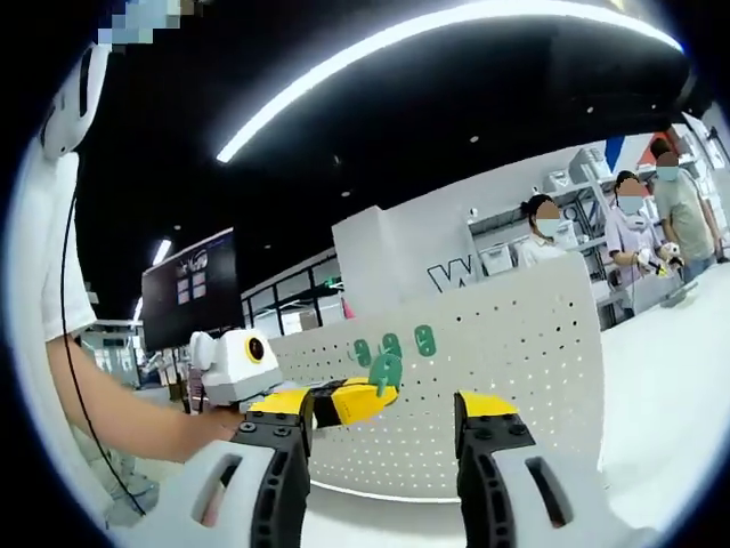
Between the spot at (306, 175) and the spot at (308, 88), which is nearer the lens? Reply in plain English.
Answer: Closer: the spot at (308, 88)
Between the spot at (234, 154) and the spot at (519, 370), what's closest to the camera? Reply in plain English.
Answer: Going with the spot at (519, 370).
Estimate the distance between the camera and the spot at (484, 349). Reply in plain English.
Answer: That's 29 centimeters.
